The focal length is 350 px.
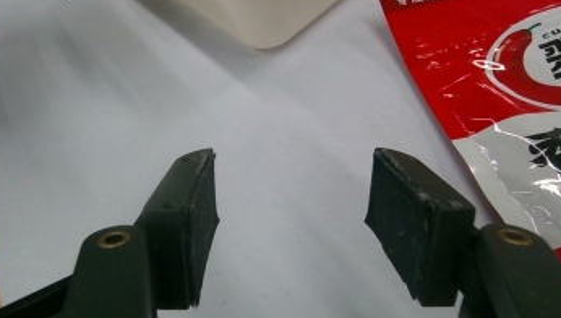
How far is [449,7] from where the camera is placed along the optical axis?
21.0cm

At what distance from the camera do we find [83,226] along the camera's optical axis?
0.634ft

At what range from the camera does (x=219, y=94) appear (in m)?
0.222

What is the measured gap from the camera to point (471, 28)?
7.89 inches

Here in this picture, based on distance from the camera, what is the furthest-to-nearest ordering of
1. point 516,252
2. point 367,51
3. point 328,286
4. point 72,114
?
point 72,114 → point 367,51 → point 328,286 → point 516,252

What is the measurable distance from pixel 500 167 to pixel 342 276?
85mm

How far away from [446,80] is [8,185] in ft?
0.896

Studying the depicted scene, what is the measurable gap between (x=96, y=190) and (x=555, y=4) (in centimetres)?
27.9

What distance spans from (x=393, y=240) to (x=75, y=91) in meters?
0.258

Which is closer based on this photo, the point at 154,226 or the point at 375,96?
the point at 154,226

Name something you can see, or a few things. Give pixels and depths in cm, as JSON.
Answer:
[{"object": "red pouch", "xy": [531, 93], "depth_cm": 17.2}]

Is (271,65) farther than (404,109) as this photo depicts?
Yes

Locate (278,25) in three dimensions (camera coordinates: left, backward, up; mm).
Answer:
(2, -209, 79)

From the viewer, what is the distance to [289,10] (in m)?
0.204

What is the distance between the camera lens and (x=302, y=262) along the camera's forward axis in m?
0.155

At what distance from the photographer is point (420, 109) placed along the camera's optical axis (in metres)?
0.183

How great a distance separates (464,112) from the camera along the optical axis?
174mm

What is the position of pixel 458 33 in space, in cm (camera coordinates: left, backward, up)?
(-10.0, -20.1, 7.1)
